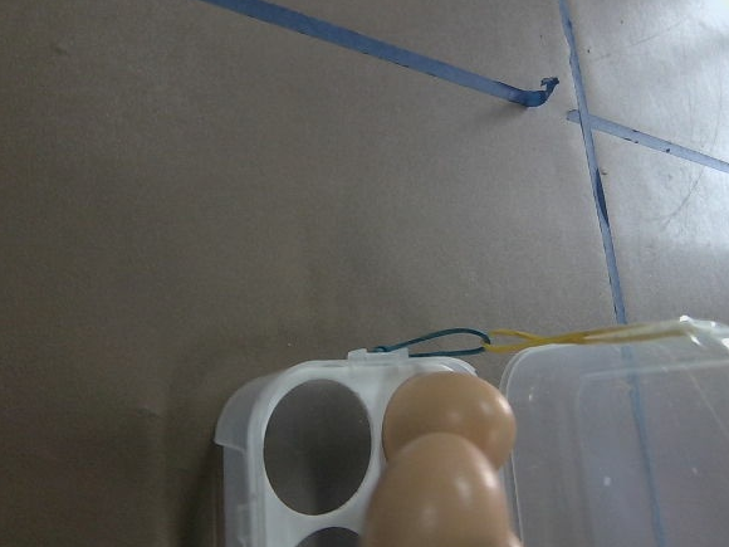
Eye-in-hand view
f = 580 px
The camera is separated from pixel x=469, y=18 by 35 centimetres.
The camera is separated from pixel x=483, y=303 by 30 centimetres.
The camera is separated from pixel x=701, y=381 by 20 centimetres.
